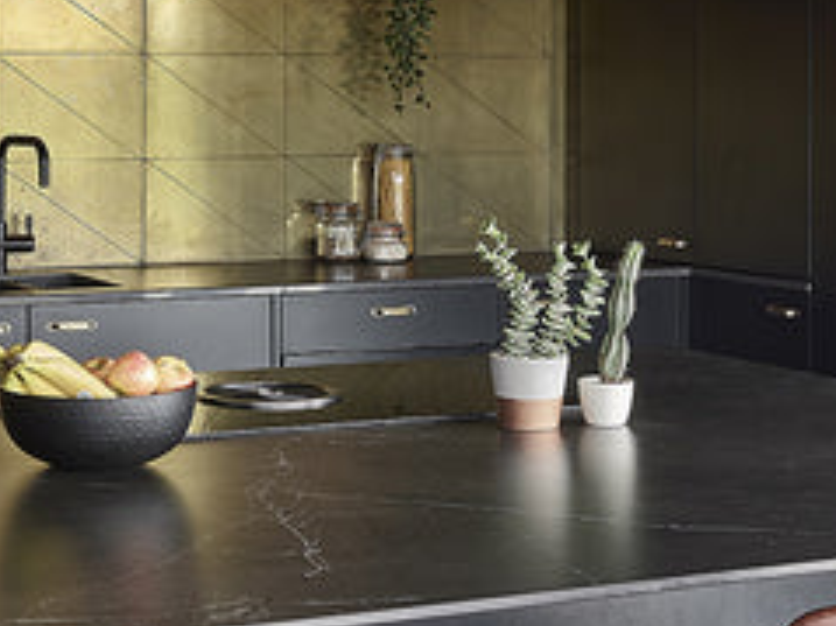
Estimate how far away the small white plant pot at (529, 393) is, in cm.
317.4
